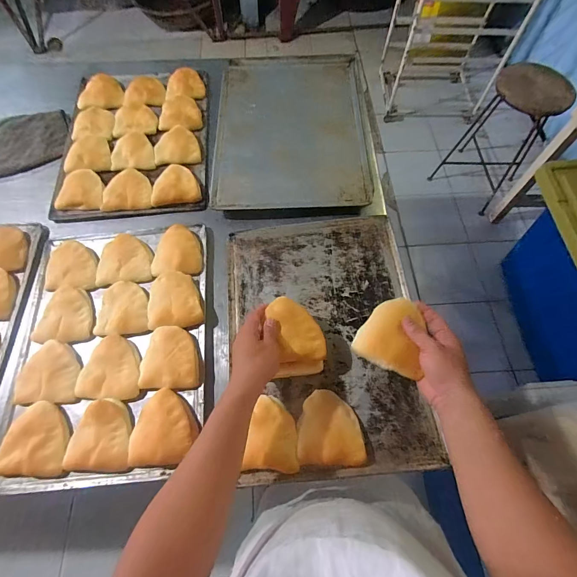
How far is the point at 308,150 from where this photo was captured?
0.73 metres

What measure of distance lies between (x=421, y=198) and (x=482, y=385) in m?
1.03

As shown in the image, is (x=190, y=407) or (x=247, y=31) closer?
(x=190, y=407)

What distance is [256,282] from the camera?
64.4 centimetres

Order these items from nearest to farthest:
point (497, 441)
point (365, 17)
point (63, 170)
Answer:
point (497, 441), point (63, 170), point (365, 17)

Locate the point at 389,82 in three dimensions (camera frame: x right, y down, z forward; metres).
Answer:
(0.597, -1.225, 2.006)

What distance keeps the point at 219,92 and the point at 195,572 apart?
3.054 ft

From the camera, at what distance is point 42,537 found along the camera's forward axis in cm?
111.7

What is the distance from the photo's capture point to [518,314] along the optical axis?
1322 mm

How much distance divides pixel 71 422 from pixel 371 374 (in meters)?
0.49

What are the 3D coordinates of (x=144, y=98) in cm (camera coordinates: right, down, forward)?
(-35.3, -46.4, 82.6)

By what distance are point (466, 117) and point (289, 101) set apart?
5.076 ft

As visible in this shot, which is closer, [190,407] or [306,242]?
[190,407]

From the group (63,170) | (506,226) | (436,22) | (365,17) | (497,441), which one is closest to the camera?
(497,441)

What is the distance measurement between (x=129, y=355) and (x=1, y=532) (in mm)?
1103

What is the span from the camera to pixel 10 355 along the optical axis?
59.6 cm

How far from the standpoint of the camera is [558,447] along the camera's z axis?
608 millimetres

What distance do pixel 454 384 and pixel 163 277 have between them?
19.80 inches

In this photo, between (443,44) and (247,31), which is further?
(247,31)

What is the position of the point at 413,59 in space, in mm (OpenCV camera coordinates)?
(759, -1386, 2048)

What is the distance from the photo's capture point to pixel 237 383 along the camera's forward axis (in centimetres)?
43.1

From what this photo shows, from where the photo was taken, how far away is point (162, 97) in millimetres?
843

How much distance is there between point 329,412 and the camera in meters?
0.52
